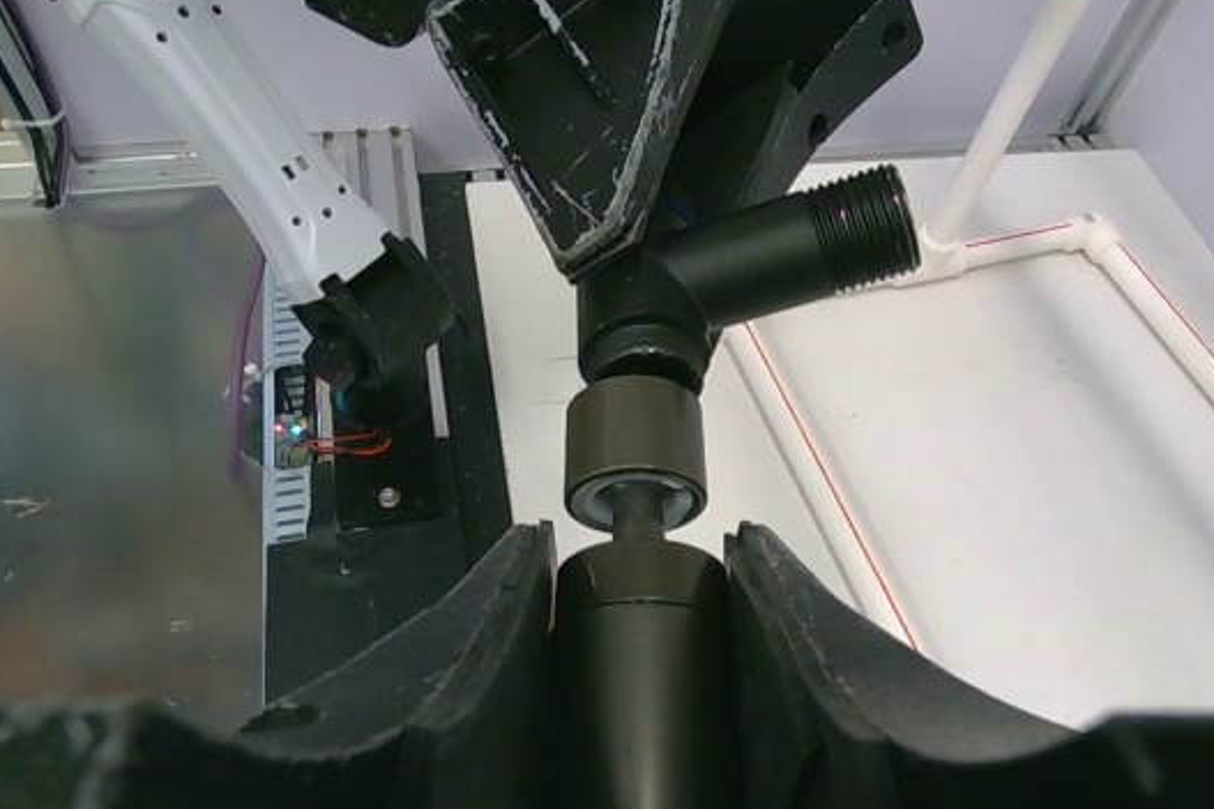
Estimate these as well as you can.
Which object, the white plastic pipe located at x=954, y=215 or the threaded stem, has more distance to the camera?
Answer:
The white plastic pipe
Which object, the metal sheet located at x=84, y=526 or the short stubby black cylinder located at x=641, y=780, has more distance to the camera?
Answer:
The metal sheet
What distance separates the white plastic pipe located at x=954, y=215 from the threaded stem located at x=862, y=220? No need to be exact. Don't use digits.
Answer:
Twenty-five inches
